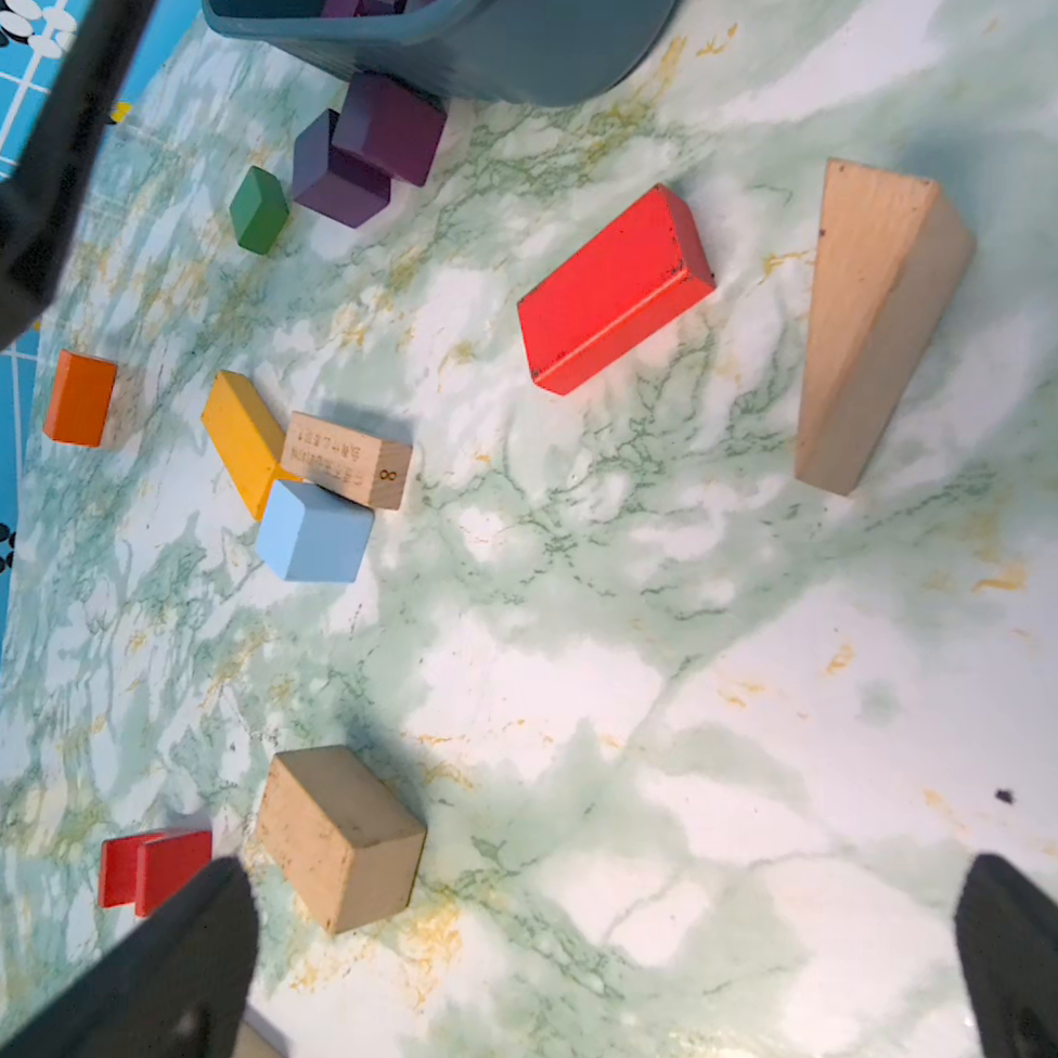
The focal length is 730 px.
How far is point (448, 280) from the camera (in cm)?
28.0
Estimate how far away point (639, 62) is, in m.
0.23
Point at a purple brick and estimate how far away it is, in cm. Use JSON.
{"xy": [339, 188], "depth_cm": 30.3}
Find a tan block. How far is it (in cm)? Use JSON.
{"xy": [339, 834], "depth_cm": 22.9}
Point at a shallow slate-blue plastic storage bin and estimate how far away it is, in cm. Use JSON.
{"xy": [549, 21], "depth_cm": 20.2}
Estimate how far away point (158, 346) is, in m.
0.46
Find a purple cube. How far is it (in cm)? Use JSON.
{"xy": [389, 125], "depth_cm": 27.9}
